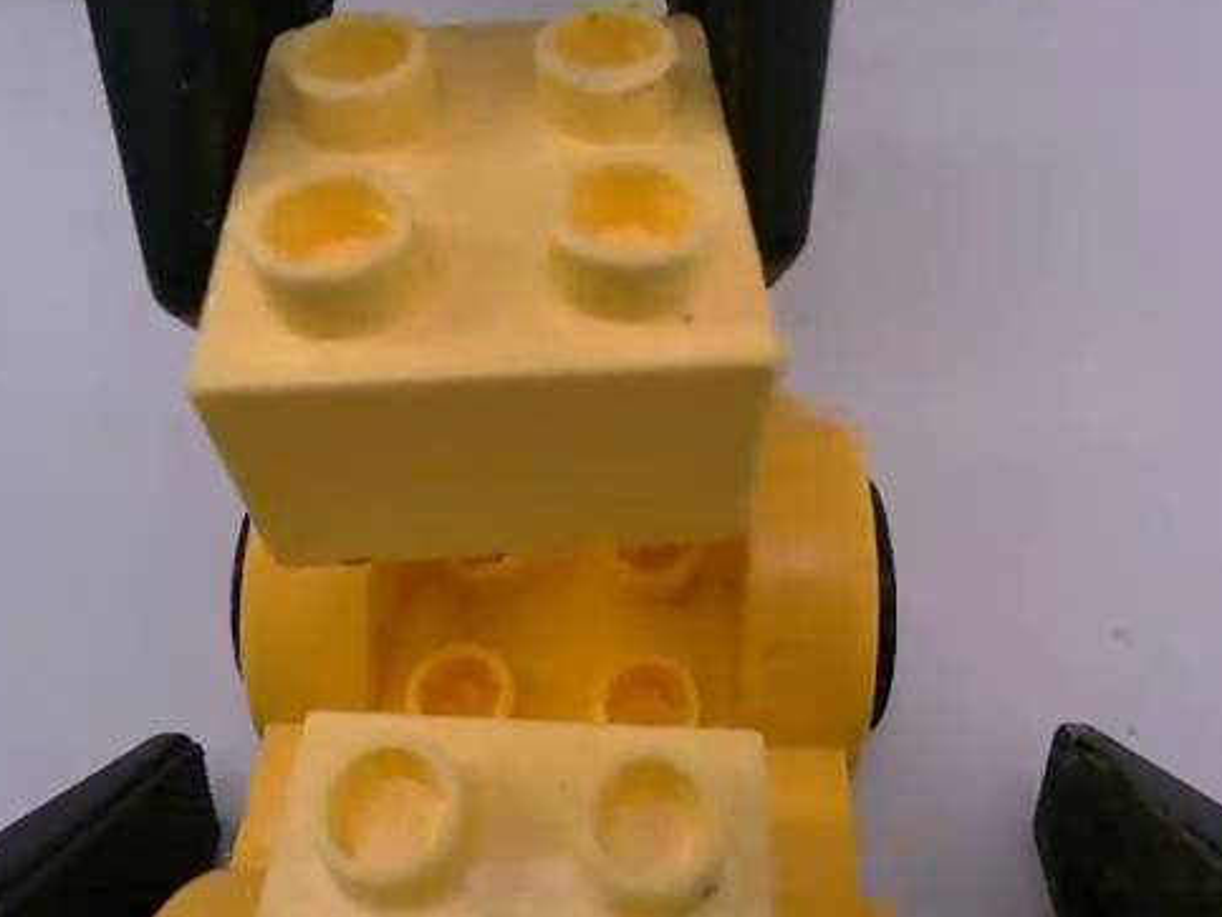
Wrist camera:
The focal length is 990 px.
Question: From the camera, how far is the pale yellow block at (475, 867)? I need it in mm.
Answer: 60 mm

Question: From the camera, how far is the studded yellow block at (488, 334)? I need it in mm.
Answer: 55 mm

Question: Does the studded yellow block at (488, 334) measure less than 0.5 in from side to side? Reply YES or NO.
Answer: NO

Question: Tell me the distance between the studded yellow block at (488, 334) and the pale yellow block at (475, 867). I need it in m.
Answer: 0.032 m

